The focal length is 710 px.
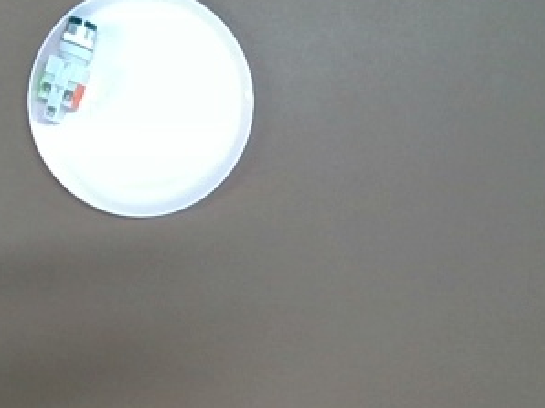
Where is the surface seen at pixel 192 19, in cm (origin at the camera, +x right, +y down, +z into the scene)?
(-6.6, -14.9, 58.6)

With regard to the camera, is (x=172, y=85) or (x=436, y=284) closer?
(x=172, y=85)

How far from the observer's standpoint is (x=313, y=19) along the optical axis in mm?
605

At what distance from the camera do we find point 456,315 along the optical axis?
64.4 cm

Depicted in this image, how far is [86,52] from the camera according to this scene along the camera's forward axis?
1.826 feet

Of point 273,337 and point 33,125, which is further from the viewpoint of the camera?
point 273,337

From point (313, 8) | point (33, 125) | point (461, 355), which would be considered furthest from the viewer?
point (461, 355)

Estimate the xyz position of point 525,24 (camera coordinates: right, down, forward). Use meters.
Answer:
(0.202, -0.144, 0.628)

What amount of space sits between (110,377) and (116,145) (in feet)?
0.675

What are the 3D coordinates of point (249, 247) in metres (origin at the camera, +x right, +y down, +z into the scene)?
(-0.021, 0.038, 0.616)

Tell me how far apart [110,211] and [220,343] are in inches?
5.98

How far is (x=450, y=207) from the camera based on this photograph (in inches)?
24.98

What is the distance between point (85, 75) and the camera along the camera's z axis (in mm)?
553

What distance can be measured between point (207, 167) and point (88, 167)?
0.101 m

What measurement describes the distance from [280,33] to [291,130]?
0.079 metres

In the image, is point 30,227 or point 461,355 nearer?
point 30,227

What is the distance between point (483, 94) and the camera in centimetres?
62.9

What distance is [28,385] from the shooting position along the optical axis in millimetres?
601

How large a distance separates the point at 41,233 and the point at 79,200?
0.146 ft

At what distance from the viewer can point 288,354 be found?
629 mm

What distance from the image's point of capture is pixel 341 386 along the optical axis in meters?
0.637

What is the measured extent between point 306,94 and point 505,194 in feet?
0.625

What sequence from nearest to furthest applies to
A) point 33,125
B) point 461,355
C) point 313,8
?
point 33,125 < point 313,8 < point 461,355
